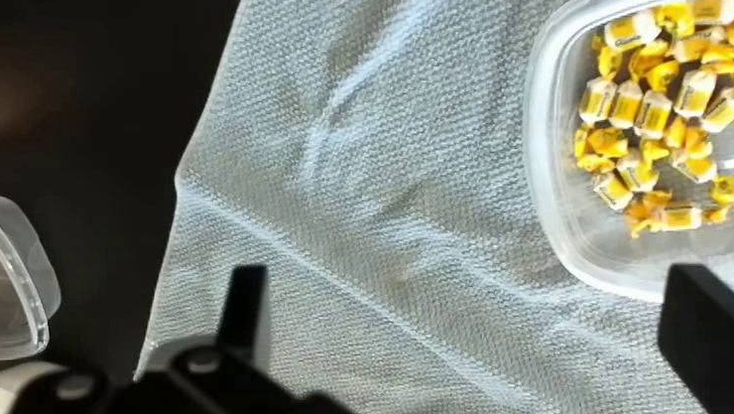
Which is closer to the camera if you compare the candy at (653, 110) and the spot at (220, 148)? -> the candy at (653, 110)
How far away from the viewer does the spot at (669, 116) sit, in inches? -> roughly 15.7 inches
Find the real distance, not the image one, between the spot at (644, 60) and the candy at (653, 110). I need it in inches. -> roughly 1.1 inches
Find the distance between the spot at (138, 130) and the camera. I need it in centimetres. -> roughly 56.0 centimetres
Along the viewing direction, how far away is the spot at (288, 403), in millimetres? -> roughly 98 millimetres
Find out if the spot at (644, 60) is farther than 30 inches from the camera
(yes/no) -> no
